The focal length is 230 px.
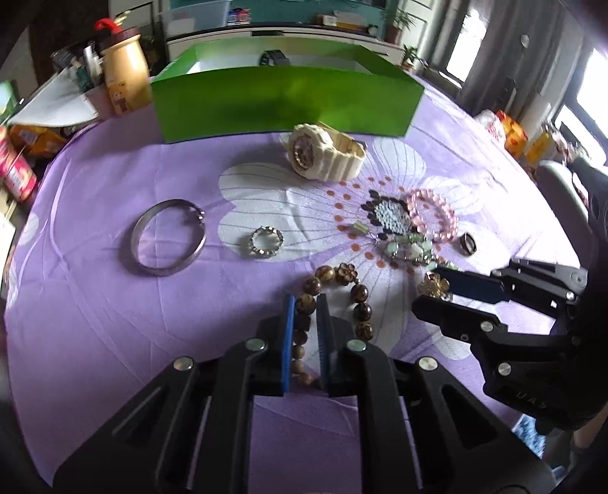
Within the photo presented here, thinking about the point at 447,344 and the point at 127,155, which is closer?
the point at 447,344

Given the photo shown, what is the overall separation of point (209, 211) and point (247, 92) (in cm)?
11.5

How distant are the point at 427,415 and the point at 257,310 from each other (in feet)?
0.34

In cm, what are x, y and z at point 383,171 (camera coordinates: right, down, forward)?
(7.6, -6.6, 20.8)

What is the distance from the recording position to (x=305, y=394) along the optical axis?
10.6cm

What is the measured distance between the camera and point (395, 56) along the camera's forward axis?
63.07 inches

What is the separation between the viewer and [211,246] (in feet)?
0.48

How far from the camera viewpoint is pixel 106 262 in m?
0.13

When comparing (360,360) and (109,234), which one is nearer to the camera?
(360,360)

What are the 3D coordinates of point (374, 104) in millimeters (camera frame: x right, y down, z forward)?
(74, -142, 206)

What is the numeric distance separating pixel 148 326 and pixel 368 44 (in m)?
2.31

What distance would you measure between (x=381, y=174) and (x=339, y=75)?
10.3cm

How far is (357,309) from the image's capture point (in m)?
0.13

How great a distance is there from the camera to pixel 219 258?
14.3 centimetres

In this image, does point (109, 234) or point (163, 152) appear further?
point (163, 152)

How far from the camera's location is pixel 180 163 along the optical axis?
0.605 feet

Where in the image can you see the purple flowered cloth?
[95, 304]

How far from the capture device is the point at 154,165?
0.592ft

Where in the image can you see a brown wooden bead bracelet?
(359, 292)

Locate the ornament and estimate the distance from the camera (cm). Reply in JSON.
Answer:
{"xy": [433, 285], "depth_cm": 13.0}
